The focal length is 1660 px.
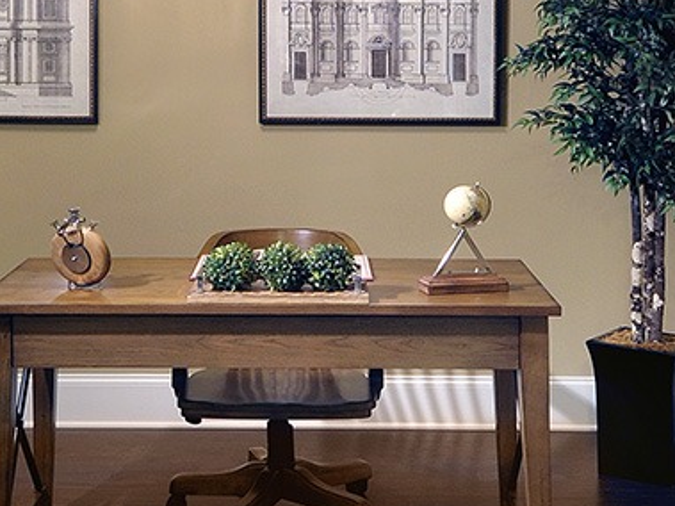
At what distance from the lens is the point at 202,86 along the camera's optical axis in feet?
20.1

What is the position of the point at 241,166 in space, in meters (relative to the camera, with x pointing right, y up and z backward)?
(-0.36, 0.32, -6.16)

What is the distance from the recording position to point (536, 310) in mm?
4042

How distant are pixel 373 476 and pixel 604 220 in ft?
4.60

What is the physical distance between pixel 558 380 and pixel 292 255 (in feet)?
7.45

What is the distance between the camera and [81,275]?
430cm

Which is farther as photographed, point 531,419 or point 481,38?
point 481,38

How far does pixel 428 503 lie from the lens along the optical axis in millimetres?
5220

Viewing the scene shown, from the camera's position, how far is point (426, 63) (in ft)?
20.1

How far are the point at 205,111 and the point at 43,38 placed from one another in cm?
65

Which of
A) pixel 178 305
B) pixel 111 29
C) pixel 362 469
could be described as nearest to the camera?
pixel 178 305

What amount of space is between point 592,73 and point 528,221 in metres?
0.88

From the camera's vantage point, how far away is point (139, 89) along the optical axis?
611 centimetres

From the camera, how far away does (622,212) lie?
20.4 ft

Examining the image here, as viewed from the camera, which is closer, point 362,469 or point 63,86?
point 362,469

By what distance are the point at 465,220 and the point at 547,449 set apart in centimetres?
63

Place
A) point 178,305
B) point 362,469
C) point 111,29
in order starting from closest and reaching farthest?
point 178,305
point 362,469
point 111,29

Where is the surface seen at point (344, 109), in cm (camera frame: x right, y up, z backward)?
(3, 53, -613)

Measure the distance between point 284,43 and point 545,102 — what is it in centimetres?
99

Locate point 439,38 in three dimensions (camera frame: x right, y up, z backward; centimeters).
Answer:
(37, 79, -611)

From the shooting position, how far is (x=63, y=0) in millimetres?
6055

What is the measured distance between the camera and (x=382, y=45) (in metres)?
6.11

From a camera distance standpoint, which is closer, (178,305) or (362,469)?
(178,305)
